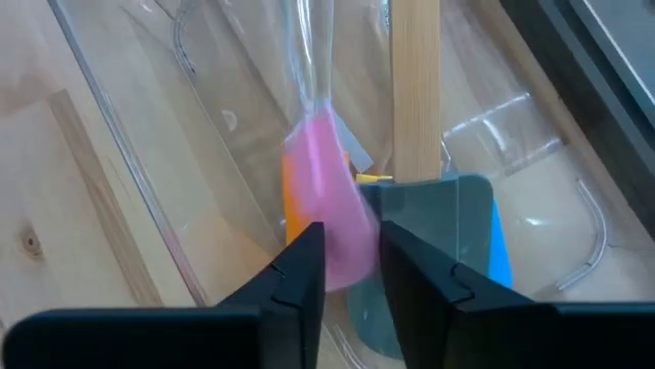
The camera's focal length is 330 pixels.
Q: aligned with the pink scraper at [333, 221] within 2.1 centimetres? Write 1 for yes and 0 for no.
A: 1
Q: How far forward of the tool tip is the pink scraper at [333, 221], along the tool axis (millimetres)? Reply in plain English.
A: Only counting the approach direction, the pink scraper at [333, 221] is forward of the fingertip plane by 5 millimetres.
